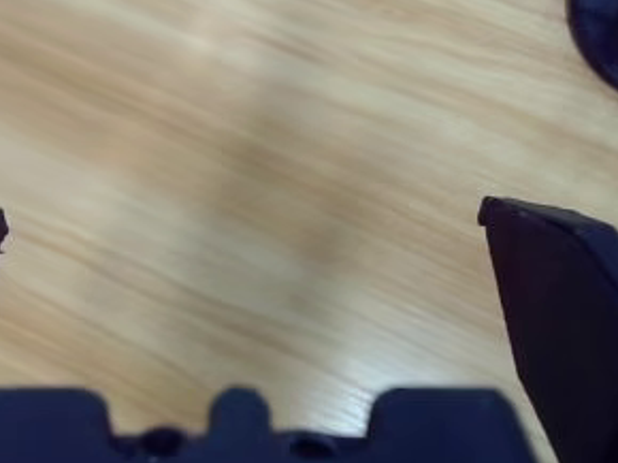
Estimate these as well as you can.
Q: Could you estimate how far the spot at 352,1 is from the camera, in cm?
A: That's 34.8 cm.
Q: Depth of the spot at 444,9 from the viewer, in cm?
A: I'd estimate 34.8 cm.
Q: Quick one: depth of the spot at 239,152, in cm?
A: Looks like 33.1 cm.
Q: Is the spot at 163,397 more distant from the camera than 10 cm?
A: Yes.
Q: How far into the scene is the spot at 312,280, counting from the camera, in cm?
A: Approximately 31.9 cm.
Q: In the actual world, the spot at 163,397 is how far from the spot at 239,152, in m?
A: roughly 0.131 m
